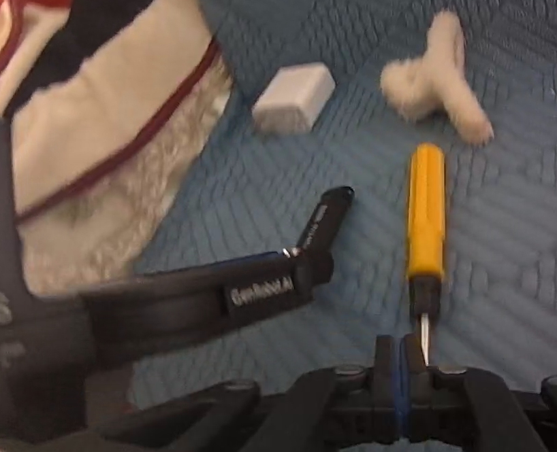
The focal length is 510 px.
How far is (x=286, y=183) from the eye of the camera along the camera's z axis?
361 mm

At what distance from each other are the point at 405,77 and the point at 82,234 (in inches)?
10.01

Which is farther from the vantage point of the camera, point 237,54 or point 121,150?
point 237,54

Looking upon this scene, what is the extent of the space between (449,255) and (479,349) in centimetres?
5.9

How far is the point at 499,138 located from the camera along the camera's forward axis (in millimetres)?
290

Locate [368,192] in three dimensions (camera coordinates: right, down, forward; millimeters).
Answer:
(56, -21, 316)

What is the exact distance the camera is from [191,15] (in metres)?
0.414

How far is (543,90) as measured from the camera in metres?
0.302

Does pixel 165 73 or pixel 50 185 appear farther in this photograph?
pixel 165 73

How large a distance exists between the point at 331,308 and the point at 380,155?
0.120 m

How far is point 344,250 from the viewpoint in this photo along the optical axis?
11.52 inches

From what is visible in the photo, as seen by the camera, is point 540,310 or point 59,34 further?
point 59,34

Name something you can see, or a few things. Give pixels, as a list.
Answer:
- screwdriver (425,212)

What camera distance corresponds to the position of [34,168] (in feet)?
1.011

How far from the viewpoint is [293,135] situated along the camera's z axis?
39.6cm

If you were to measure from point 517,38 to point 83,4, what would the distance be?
342 millimetres

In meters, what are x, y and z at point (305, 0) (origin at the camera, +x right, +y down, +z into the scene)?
(0.015, -0.179, 0.373)

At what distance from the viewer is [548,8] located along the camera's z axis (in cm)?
28.2
